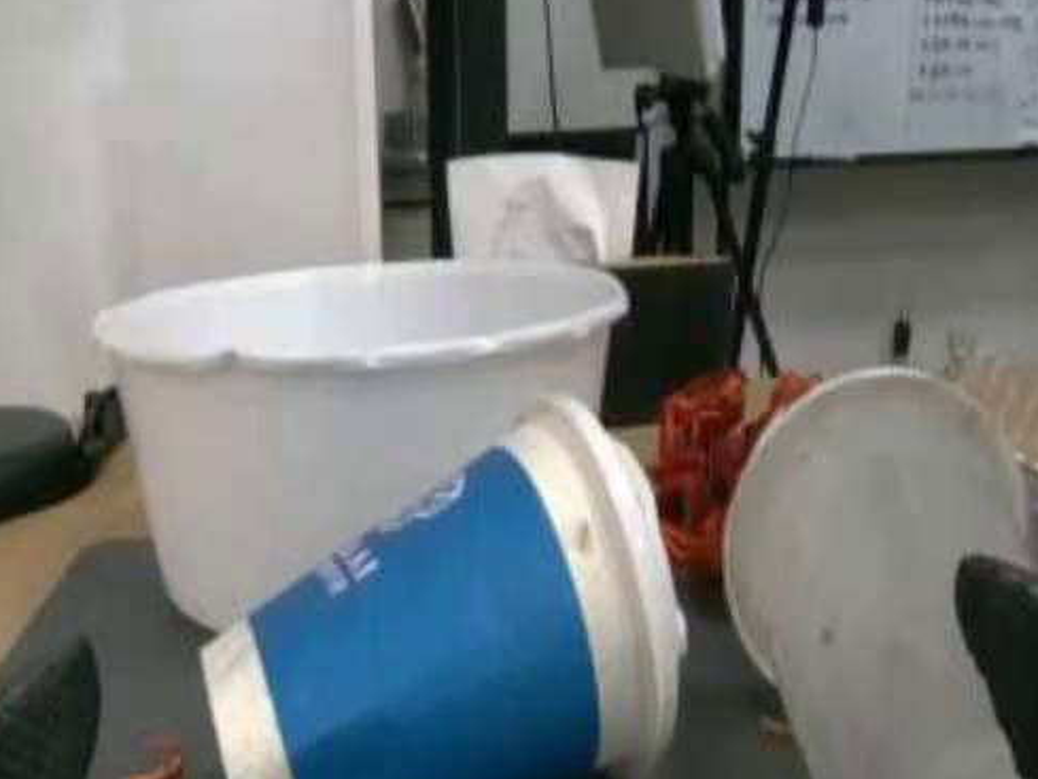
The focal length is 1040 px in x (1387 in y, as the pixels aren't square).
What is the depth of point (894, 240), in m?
2.776
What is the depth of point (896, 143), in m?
2.499
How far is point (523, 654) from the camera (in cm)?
26.6
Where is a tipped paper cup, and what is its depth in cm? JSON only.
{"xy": [446, 661], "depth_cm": 26.4}
